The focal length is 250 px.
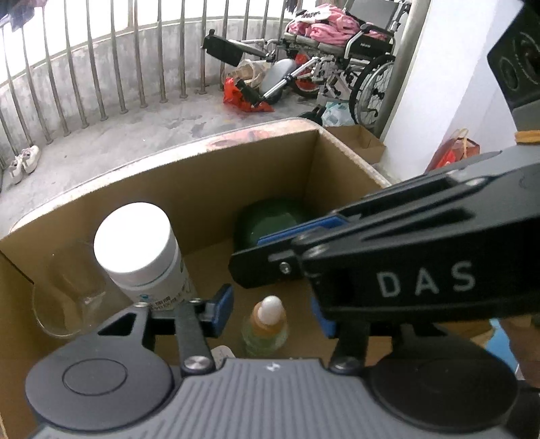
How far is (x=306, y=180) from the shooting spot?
10.44 inches

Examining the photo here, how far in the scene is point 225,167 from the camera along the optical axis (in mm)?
205

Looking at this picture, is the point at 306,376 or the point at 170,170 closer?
the point at 306,376

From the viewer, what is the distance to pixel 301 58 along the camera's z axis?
1350mm

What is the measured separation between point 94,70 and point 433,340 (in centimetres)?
188.2

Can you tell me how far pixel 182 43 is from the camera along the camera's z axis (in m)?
1.261

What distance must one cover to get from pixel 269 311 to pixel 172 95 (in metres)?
1.869

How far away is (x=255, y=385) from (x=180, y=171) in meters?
0.168

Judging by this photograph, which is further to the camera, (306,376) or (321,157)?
(321,157)

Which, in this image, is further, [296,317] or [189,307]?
[296,317]

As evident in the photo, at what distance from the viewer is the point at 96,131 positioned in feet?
4.106

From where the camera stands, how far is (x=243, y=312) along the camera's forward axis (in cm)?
22.4

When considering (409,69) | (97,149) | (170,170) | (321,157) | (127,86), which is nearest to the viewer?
(170,170)

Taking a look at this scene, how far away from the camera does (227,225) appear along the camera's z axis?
255 millimetres

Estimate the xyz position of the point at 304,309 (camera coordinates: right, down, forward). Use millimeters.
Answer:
(32, 75, 231)

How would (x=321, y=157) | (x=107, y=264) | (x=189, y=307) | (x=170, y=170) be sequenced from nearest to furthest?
(x=189, y=307) < (x=107, y=264) < (x=170, y=170) < (x=321, y=157)

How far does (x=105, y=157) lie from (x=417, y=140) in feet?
5.211

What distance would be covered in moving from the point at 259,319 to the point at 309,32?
1.370 metres

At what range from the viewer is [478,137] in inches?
38.29

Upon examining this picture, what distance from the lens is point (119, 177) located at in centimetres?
15.7

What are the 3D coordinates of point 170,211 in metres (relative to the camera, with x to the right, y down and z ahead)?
(-0.086, -0.017, 0.204)

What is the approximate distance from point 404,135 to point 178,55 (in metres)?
1.503

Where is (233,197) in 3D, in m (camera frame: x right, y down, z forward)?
(-0.036, -0.031, 0.233)
